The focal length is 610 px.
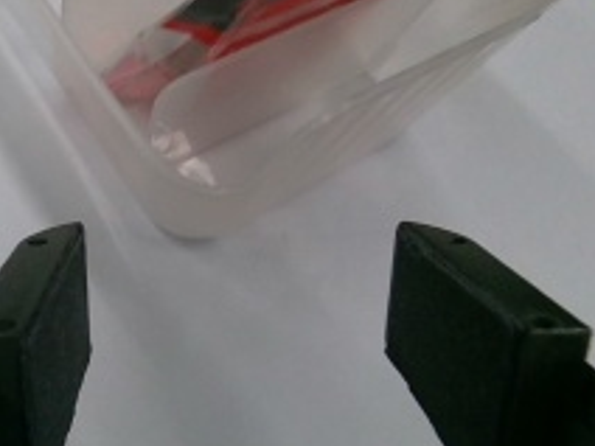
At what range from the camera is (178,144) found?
0.210 meters

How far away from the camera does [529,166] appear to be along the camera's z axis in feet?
0.963

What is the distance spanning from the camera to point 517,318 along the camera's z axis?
3.01 inches

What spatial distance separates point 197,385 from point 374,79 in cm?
15.5

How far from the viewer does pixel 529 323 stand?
0.247ft

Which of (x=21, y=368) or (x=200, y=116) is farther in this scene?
(x=200, y=116)

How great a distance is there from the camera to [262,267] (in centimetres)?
22.6

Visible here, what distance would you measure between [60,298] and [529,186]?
0.248 m

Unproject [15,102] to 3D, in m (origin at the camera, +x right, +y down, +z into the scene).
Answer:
(-0.106, -0.046, 0.216)

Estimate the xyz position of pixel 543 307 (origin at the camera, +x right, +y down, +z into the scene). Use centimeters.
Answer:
(2.9, 1.0, 7.9)

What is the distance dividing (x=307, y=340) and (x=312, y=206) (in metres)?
0.054

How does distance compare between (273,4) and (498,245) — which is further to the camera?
(498,245)

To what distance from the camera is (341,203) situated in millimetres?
250

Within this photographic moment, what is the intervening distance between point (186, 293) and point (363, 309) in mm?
67

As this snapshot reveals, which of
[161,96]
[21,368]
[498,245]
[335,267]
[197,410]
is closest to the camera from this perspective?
[21,368]

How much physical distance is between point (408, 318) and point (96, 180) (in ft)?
0.492

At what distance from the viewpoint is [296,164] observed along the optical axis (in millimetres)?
194

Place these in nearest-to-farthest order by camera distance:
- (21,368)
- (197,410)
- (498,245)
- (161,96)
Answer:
(21,368) < (161,96) < (197,410) < (498,245)

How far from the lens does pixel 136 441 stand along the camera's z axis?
185 mm

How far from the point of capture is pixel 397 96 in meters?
0.197

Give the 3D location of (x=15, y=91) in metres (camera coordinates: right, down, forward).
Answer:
(-0.107, -0.051, 0.218)

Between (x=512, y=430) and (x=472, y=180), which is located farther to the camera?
(x=472, y=180)

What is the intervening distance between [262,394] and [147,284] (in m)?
0.054
